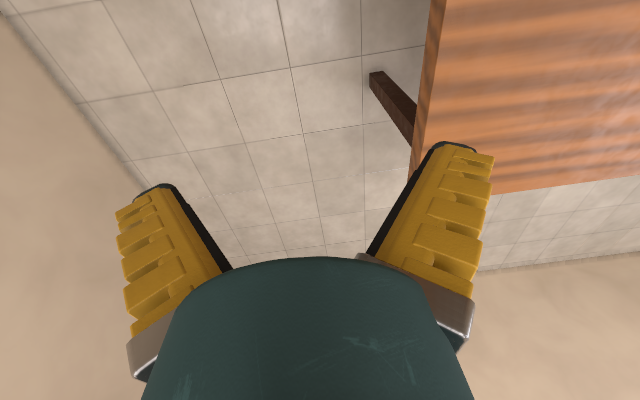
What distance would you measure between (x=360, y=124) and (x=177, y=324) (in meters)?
1.233

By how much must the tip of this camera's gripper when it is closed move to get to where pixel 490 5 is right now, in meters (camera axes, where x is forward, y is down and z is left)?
(0.195, -0.246, -0.228)

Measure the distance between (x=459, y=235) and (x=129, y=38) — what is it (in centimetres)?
129.1

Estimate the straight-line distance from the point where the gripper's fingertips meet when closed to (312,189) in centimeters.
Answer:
132.7

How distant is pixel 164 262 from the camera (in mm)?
73

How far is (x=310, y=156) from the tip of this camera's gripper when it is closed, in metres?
1.198

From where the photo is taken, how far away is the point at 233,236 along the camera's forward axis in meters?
1.676

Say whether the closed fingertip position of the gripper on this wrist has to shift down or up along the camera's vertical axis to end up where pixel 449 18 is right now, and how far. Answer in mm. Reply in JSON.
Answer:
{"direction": "up", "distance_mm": 234}

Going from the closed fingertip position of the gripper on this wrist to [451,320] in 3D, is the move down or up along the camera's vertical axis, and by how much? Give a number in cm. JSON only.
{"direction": "down", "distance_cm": 3.0}

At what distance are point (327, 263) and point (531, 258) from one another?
2.795 meters

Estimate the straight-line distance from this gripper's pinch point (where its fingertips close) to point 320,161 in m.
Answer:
1.218

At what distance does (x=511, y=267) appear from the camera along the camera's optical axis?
7.114ft

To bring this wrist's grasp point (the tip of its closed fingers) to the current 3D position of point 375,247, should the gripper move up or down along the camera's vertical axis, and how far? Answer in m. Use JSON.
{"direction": "down", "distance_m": 0.019}

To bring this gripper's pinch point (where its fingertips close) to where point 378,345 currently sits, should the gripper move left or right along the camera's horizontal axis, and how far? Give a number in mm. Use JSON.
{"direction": "right", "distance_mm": 16}

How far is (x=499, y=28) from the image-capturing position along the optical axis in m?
0.330

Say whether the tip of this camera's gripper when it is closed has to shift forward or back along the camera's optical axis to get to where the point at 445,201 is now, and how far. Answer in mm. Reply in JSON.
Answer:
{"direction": "back", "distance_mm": 43}

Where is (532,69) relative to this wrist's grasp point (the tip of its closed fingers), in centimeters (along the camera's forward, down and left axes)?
(25.0, -19.3, -33.1)

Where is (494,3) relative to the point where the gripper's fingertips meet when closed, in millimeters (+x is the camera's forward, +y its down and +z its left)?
(194, -248, -232)

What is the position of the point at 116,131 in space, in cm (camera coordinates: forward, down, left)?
(114.1, -32.3, 96.0)

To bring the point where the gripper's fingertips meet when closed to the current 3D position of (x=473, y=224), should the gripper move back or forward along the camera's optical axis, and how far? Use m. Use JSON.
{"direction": "back", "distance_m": 0.051}
